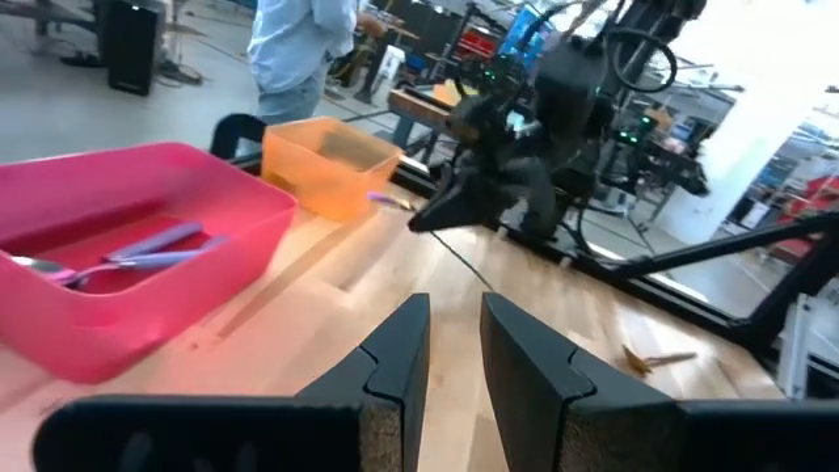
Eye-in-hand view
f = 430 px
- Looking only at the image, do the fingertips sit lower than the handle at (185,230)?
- Yes
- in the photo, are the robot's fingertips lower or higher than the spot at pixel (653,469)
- Higher
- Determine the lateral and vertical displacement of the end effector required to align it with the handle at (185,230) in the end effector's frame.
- Left 20.8 cm, then down 5.7 cm
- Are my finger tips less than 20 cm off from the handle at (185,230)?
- No
